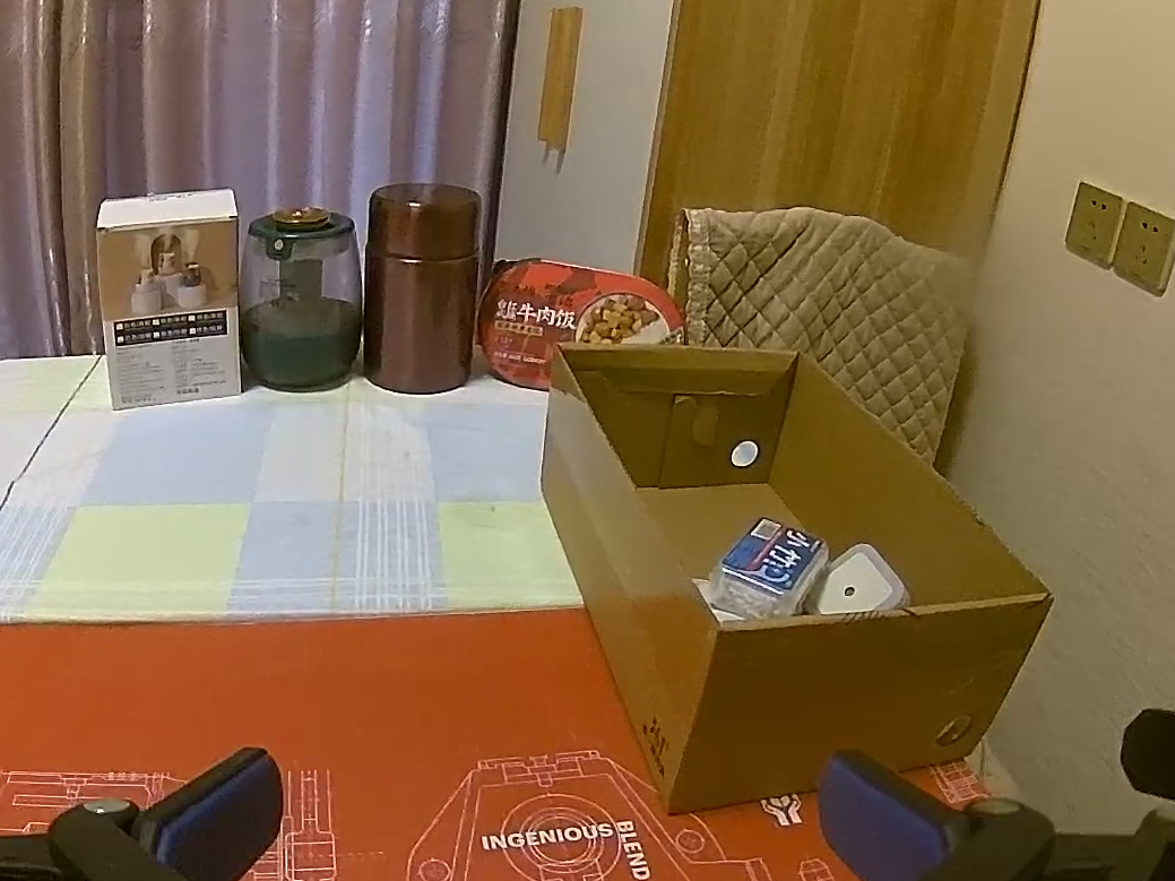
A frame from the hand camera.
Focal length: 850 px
Please work out how wide the brown canister is. [inches] Answer in JSON. Answer: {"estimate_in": 4.2}
Say which is more distant from the camera: the cardboard box seen at <671, 447> or the red food pack. Answer in JSON. Answer: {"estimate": "red food pack"}
